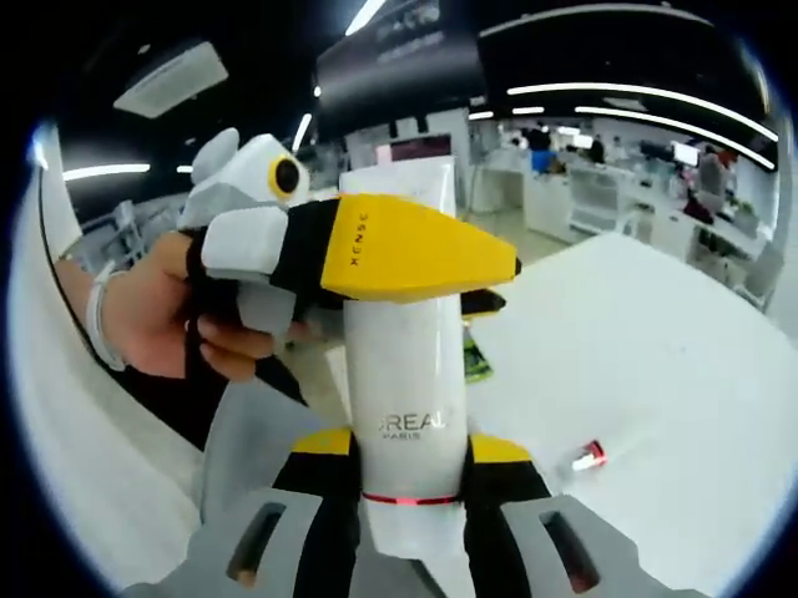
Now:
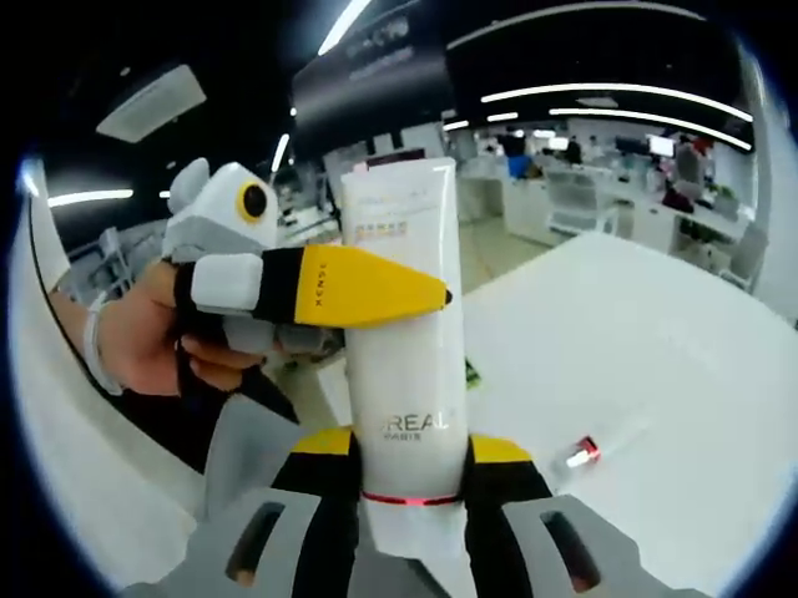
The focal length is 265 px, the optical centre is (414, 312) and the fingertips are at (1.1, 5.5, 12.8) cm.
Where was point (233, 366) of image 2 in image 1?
[248, 354]
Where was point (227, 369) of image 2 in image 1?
[241, 357]
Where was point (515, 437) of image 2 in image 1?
[516, 438]
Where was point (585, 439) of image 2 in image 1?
[592, 442]
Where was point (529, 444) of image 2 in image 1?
[530, 445]
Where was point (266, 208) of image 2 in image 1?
[298, 184]
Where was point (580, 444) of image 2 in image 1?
[586, 447]
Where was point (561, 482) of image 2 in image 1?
[564, 484]
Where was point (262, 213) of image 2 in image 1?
[294, 189]
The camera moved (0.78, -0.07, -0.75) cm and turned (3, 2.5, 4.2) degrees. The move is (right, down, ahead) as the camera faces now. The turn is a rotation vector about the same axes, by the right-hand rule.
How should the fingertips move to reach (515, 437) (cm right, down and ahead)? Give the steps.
Same point in image 1: (516, 438)
Lens distortion: too large to triangulate
Depth by eye ≈ 32.0 cm
Right of the camera ≈ 14.0 cm
Down from the camera ≈ 17.5 cm
From the fingertips = (right, down, depth) - fingertips = (14.0, 17.5, 32.0) - (1.1, 5.5, 12.8) = (12.9, 12.0, 19.2) cm
Is that point where the fingertips would close? no
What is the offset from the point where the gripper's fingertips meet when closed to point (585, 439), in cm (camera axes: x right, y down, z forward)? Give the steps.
Same point in image 1: (592, 442)
Lens distortion: too large to triangulate
Depth by eye ≈ 25.4 cm
Right of the camera ≈ 21.4 cm
Down from the camera ≈ 16.0 cm
From the fingertips = (right, down, depth) - fingertips = (21.4, 16.0, 25.4) - (1.1, 5.5, 12.8) = (20.3, 10.5, 12.6) cm
Is that point where the fingertips would close? no
